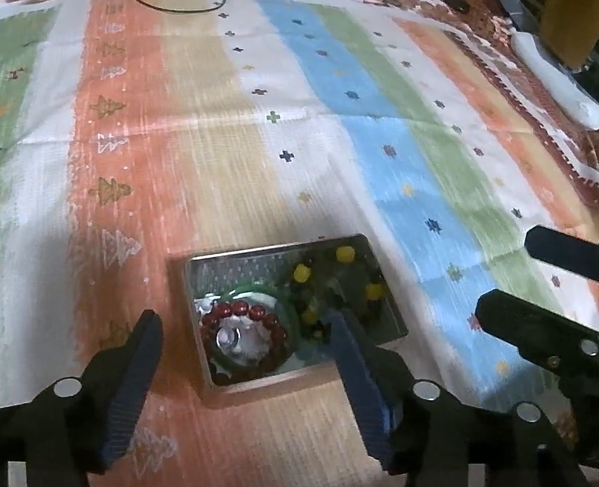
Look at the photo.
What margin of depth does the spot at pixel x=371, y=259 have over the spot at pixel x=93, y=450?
The spot at pixel x=371, y=259 sits 21.9 cm further back.

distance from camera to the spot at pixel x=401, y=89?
Maybe 55.9 cm.

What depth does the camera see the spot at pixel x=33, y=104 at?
It's 33.8 cm away.

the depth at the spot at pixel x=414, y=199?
Depth: 42.2 cm.

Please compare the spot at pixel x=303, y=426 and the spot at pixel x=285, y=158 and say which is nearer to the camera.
The spot at pixel x=303, y=426 is closer.

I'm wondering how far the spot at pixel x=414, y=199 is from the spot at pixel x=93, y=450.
Straight line: 41.5 cm.

